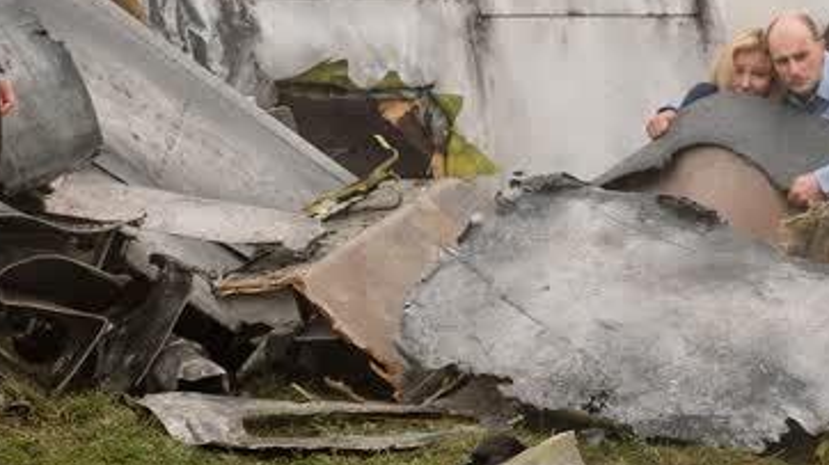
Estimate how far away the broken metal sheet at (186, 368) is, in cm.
750.0
